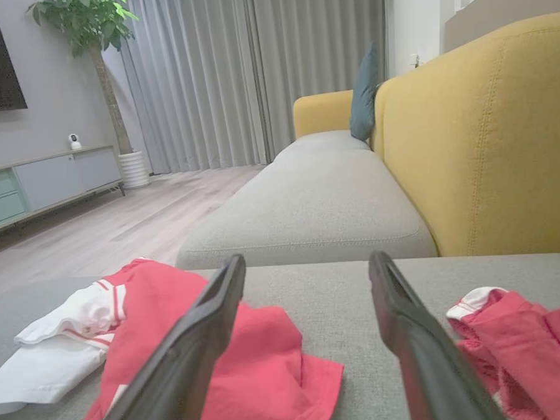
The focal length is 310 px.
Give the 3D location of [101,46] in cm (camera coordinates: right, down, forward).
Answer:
(-177.3, -162.2, 328.3)

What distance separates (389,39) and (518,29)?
10.502 feet

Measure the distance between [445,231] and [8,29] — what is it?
138.58 inches

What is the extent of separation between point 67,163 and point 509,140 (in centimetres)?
299.2

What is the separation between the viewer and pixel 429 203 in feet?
2.178

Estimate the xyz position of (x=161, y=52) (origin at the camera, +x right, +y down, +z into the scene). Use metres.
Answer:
(-1.389, -1.848, 3.860)

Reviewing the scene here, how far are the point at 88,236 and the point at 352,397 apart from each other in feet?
7.451

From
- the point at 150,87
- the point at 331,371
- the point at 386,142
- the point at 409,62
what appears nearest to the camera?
the point at 331,371

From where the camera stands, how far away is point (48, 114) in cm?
289.0

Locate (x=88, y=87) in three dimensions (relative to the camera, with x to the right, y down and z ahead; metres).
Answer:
(-1.950, -1.246, 3.348)

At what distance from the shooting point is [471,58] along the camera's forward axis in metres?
0.503

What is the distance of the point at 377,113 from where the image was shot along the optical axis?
1.657 meters

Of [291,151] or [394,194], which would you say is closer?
[394,194]

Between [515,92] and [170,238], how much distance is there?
66.35 inches

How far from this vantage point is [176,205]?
2.527 metres

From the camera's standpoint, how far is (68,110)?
10.179 feet

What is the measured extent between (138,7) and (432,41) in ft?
11.386

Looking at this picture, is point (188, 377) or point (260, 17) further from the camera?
point (260, 17)

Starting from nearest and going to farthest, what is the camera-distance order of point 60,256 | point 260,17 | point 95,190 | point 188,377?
point 188,377 < point 60,256 < point 95,190 < point 260,17

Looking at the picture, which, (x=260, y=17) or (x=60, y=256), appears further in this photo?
(x=260, y=17)

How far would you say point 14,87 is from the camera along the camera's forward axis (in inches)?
98.68

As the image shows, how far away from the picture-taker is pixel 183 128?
13.391 feet

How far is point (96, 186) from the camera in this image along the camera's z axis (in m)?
2.880
